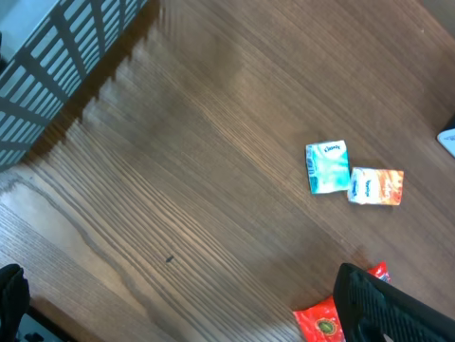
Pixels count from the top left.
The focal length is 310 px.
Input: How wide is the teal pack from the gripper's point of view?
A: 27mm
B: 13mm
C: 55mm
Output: C
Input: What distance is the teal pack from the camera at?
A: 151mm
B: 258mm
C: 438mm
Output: C
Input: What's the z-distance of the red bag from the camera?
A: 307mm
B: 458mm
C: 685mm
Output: B
